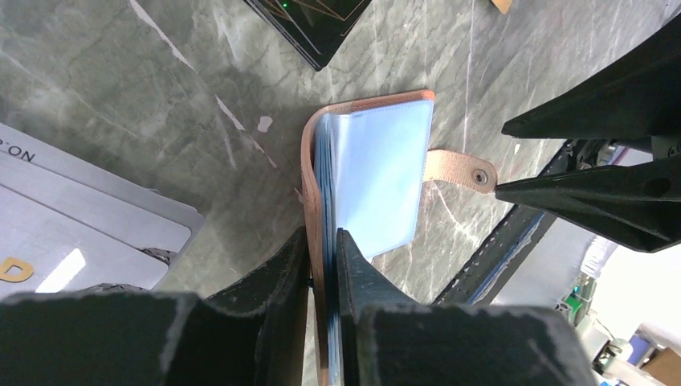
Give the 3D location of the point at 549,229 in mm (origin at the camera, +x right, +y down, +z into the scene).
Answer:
(277, 45, 453)

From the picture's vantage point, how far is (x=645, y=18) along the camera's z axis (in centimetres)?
36.2

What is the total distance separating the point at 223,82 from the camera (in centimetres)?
13.0

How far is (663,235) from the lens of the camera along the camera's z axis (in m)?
0.162

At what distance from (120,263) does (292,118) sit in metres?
0.088

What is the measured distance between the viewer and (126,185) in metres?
0.116

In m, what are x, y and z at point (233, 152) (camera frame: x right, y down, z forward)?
(-0.044, -0.018, 0.144)

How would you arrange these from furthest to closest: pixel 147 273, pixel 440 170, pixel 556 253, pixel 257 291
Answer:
1. pixel 556 253
2. pixel 440 170
3. pixel 147 273
4. pixel 257 291

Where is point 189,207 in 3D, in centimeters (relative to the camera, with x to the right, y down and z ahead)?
(-5.7, 0.4, 13.1)

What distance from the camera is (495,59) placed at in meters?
0.230

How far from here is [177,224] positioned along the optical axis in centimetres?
13.1

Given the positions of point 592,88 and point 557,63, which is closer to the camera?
point 592,88

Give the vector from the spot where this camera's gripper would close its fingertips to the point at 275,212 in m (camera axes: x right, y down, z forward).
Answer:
(-0.026, -0.009, 0.021)

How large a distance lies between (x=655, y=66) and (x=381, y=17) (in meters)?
0.120

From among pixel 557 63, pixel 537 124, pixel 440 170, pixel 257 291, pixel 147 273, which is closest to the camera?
pixel 257 291

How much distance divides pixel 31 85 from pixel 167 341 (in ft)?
0.357

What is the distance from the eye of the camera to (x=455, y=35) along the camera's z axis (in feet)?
0.644

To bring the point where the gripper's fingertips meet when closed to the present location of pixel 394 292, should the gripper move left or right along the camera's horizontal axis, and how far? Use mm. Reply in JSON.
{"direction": "right", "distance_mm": 19}

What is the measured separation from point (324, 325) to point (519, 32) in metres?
0.232

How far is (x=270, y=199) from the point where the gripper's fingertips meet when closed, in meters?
0.035

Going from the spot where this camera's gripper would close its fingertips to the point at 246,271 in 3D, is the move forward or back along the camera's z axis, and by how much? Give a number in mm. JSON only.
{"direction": "forward", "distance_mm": 26}

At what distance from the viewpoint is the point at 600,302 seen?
2046 mm

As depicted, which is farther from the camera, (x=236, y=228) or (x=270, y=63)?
(x=236, y=228)

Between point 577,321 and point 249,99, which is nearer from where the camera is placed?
point 249,99

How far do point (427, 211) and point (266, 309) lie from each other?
0.207m

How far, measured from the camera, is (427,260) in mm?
289

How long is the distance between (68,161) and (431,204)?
0.214 meters
